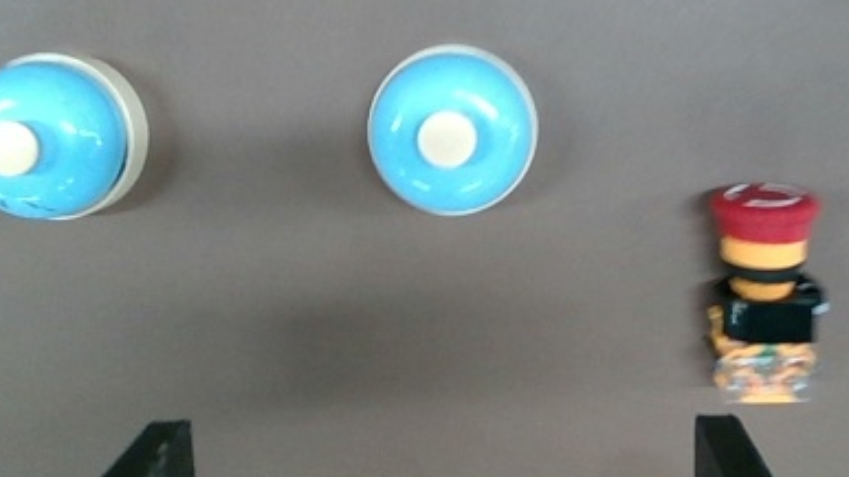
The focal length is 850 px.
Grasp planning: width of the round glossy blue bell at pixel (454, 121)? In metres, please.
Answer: roughly 0.060 metres
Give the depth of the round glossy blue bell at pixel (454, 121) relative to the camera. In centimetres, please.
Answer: roughly 29.1 centimetres
